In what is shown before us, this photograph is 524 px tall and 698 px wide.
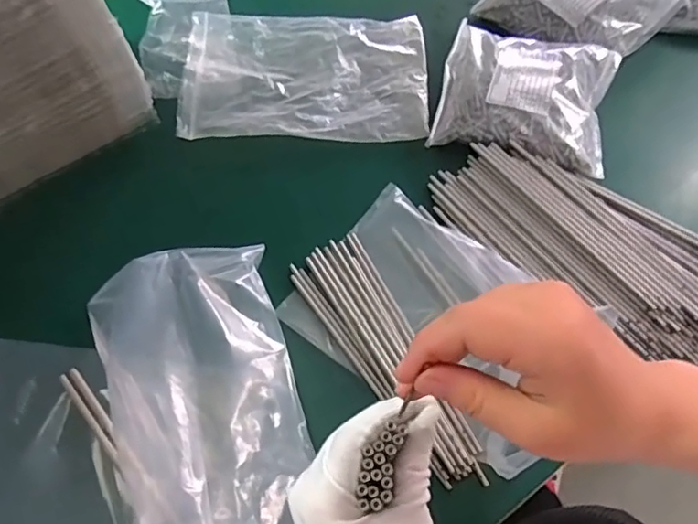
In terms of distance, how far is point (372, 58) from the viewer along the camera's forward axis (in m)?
0.704

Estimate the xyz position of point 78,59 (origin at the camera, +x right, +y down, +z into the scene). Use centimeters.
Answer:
(-25.8, -19.2, 54.1)

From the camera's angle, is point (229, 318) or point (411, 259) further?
point (411, 259)

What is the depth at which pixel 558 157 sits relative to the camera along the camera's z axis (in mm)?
619

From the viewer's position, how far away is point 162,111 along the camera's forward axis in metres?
0.665

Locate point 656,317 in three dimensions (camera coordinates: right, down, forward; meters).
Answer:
(0.295, 0.054, 0.547)

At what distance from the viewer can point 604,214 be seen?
1.945ft

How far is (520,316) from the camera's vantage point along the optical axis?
0.736ft

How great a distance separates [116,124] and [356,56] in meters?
0.295

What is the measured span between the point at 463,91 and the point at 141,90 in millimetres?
358

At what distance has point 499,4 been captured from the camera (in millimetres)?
718

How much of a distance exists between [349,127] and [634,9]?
0.372 meters

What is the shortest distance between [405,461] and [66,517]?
358mm

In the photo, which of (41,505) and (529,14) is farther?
(529,14)

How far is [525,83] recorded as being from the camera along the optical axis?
635mm

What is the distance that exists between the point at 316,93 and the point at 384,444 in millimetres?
492

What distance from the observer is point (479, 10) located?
2.388 ft

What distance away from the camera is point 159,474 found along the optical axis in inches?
19.35

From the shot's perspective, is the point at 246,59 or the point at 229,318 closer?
the point at 229,318

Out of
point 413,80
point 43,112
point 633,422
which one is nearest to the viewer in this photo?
point 633,422

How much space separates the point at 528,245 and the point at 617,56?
27.6 centimetres

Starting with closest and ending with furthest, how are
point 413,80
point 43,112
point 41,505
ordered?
point 41,505, point 43,112, point 413,80

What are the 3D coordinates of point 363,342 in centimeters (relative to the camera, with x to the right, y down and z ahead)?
(1.4, 7.9, 55.7)
